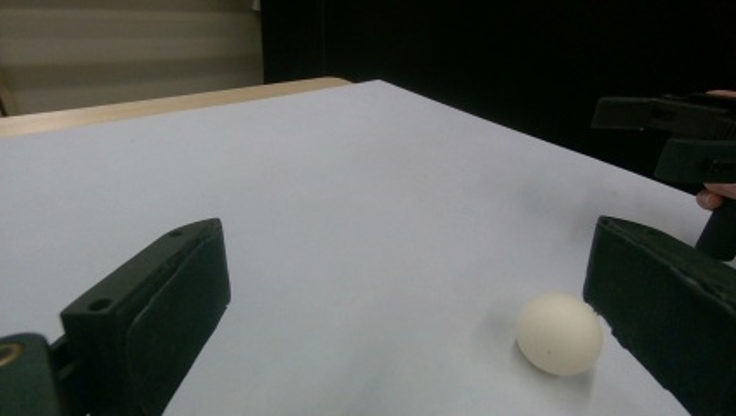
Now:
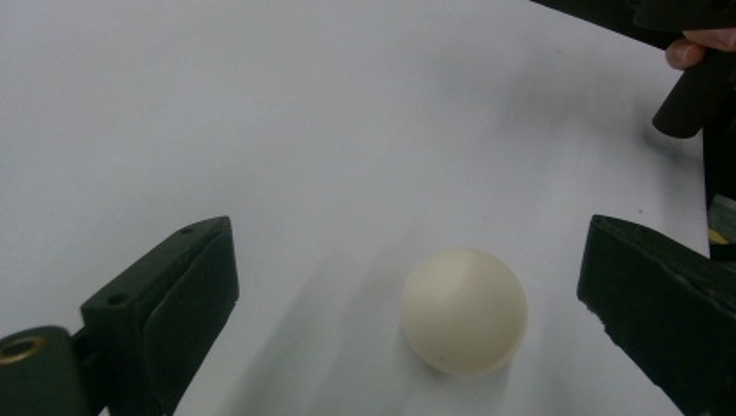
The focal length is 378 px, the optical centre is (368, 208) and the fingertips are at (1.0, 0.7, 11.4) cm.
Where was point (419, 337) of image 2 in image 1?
[530, 337]
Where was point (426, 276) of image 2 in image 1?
[536, 307]
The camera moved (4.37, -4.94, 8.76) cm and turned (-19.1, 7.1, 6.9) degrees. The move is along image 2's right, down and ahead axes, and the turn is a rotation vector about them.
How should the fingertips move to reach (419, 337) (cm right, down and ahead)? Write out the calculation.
Match in image 1: (530, 337)
Lens distortion: small
Without the rotation = (530, 337) rotated by (19.1, -7.1, -6.9) degrees = (477, 188)
Shift in y = 188 - 337 = -149 px
Pixels from centre = 188 - 208 = -20 px
Depth = (focal length × move down - pixels from centre × move ahead) / shift = (378 × (-4.94) - (-20) × 8.76) / (-149) = (-1867.32 - (-175.2)) / (-149) = -1692.12 / (-149) = 11.4 cm
Right of the camera = (x - centre x) × depth / focal length = (419 - 368) × 11.4 / 378 = 1.5 cm
Down from the camera = (y - centre y) × depth / focal length = (337 - 208) × 11.4 / 378 = 3.9 cm
Offset = (right, down, depth) - fingertips = (1.5, 3.9, 11.4) - (1.0, 0.7, 11.4) = (0.5, 3.2, 0.0) cm
Between the fingers? no
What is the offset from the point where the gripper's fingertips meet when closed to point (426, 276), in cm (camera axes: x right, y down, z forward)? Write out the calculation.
Match in image 1: (536, 307)
Lens distortion: small
Without the rotation = (536, 307) rotated by (19.1, -7.1, -6.9) degrees = (482, 161)
Shift in y = 161 - 276 = -115 px
Pixels from centre = 161 - 208 = -47 px
Depth = (focal length × move down - pixels from centre × move ahead) / shift = (378 × (-4.94) - (-47) × 8.76) / (-115) = (-1867.32 - (-411.72)) / (-115) = -1455.6 / (-115) = 12.7 cm
Right of the camera = (x - centre x) × depth / focal length = (426 - 368) × 12.7 / 378 = 1.9 cm
Down from the camera = (y - centre y) × depth / focal length = (276 - 208) × 12.7 / 378 = 2.3 cm
Offset = (right, down, depth) - fingertips = (1.9, 2.3, 12.7) - (1.0, 0.7, 11.4) = (0.9, 1.6, 1.3) cm
Between the fingers? no
